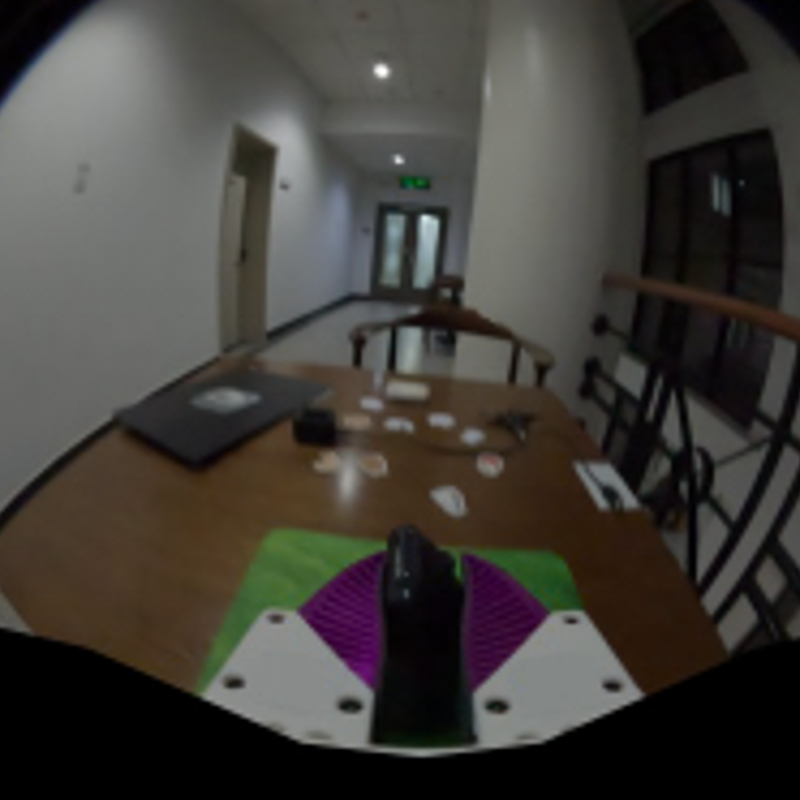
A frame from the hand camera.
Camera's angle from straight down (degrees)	69°
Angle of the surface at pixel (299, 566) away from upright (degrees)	88°
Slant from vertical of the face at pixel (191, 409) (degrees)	89°
